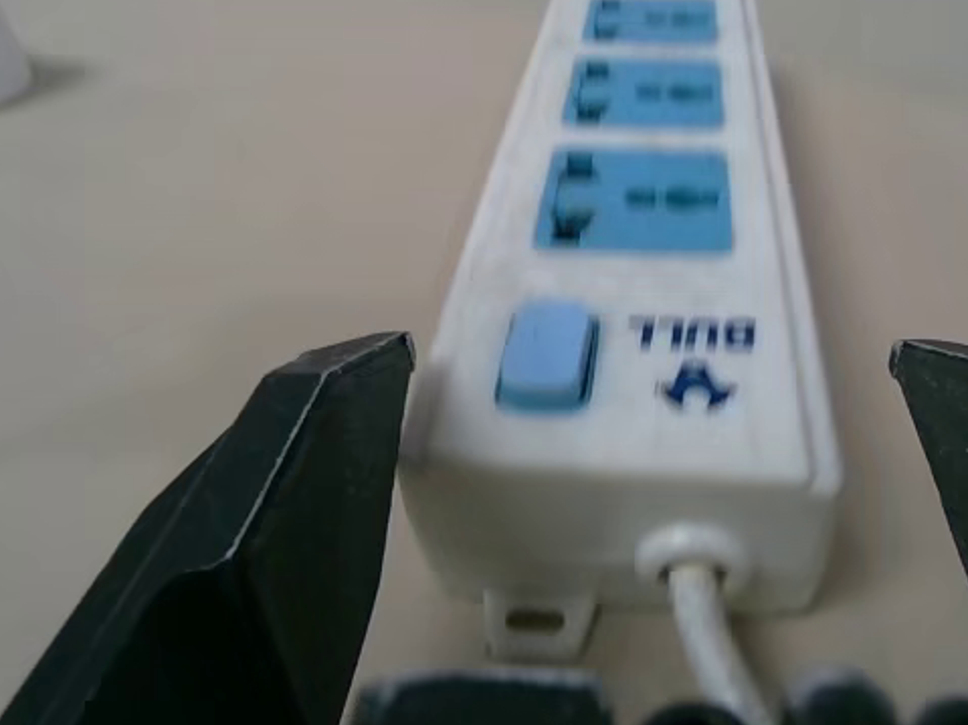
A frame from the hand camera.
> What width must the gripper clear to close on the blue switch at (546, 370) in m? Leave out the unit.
0.013
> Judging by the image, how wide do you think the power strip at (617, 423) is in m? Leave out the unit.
0.062
